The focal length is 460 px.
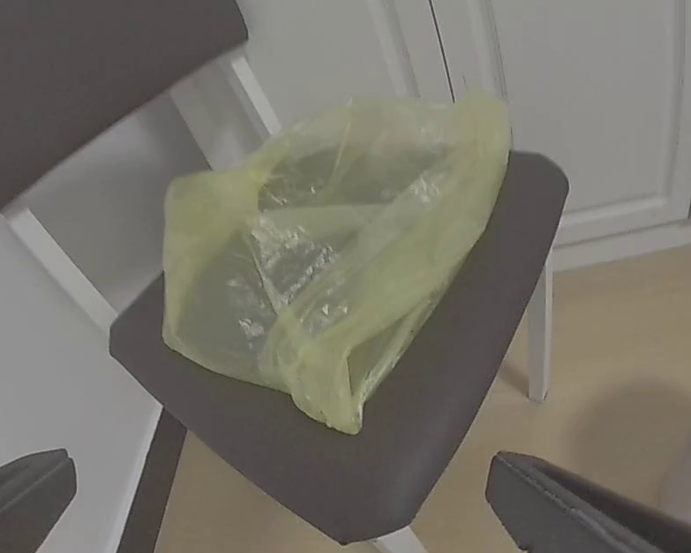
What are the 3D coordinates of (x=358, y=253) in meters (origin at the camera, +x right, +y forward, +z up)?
(0.009, 0.305, 0.015)

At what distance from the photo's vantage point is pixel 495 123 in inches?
16.97

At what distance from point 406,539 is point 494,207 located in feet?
0.942

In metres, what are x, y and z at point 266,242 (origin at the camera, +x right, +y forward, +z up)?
(-0.054, 0.312, 0.023)

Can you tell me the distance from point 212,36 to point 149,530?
2.593 ft

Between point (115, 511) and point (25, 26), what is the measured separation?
2.324ft

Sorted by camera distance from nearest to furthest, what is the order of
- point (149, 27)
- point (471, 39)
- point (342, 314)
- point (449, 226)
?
1. point (342, 314)
2. point (449, 226)
3. point (149, 27)
4. point (471, 39)

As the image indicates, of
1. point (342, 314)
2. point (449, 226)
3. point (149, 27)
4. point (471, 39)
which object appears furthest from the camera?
point (471, 39)

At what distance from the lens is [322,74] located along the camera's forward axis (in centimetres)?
59.9

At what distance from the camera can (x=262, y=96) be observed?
1.914ft

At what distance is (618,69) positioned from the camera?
569 mm

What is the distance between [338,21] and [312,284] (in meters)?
0.421

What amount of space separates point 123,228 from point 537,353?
73.0cm

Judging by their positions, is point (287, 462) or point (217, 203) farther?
point (217, 203)

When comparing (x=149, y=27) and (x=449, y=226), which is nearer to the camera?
(x=449, y=226)

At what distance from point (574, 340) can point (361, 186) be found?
55.4cm

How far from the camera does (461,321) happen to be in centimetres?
33.0

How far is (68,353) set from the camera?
0.621 m

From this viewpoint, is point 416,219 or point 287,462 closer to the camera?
point 287,462

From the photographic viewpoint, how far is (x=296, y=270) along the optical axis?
0.302 metres

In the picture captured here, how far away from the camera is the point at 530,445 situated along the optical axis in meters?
0.670

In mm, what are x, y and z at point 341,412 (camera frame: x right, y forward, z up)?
(-1, 256, -76)

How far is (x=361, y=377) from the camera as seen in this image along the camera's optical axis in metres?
0.275
